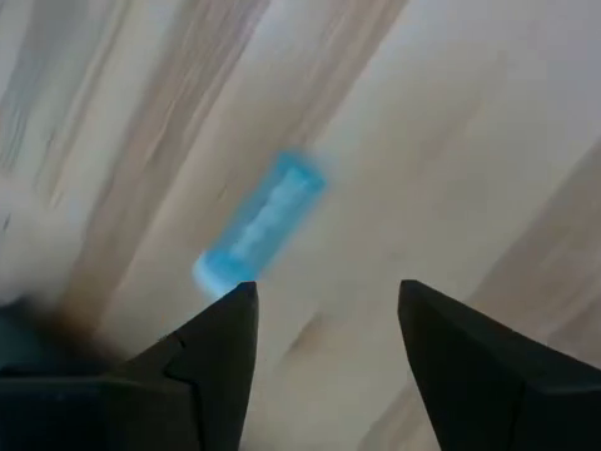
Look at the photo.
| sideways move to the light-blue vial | left 0.022 m |
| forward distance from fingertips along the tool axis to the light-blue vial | 0.071 m |
